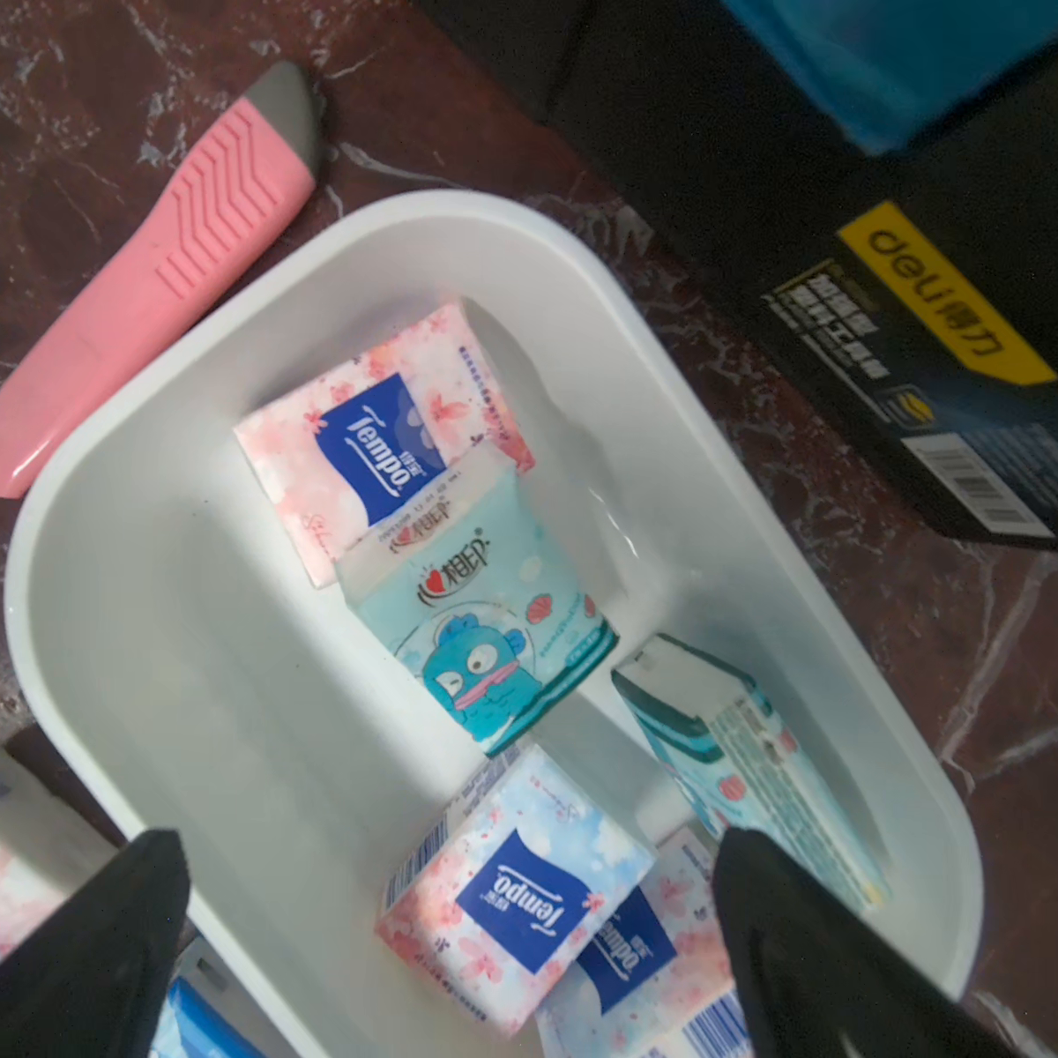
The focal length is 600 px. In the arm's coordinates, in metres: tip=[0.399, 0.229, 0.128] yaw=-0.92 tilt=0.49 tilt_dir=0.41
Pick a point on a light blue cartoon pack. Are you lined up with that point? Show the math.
Light blue cartoon pack: pixel (459, 582)
Spot straight below the gripper: (413, 683)
Offset right in the image ≈ 0.009 m
Offset up in the image ≈ 0.037 m
Image right, in the arm's axes = (cos(yaw), sin(yaw)) = (cos(-0.92), sin(-0.92)) = (0.606, -0.796)
Image up, in the arm's axes = (-sin(yaw), cos(yaw)) = (0.796, 0.606)
Move = offset right · image right + offset up · image up = 0.009 · (0.606, -0.796) + 0.037 · (0.796, 0.606) = (0.035, 0.015) m
New position = tip + move = (0.399, 0.229) + (0.035, 0.015) = (0.434, 0.244) m
Length of the move = √(0.035² + 0.015²) = 0.038 m
Lined up (within 0.02 m)? 0.038 ≥ 0.02, so no
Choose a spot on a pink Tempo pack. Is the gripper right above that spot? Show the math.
Pink Tempo pack: pixel (348, 446)
Spot straight below the gripper: (413, 683)
Offset right in the image ≈ -0.021 m
Offset up in the image ≈ 0.071 m
Image right, in the arm's axes = (cos(yaw), sin(yaw)) = (cos(-0.92), sin(-0.92)) = (0.606, -0.796)
Image up, in the arm's axes = (-sin(yaw), cos(yaw)) = (0.796, 0.606)
Move = offset right · image right + offset up · image up = -0.021 · (0.606, -0.796) + 0.071 · (0.796, 0.606) = (0.044, 0.060) m
New position = tip + move = (0.399, 0.229) + (0.044, 0.060) = (0.443, 0.289) m
Length of the move = √(0.044² + 0.060²) = 0.074 m
Lined up (within 0.02 m)? 0.074 ≥ 0.02, so no
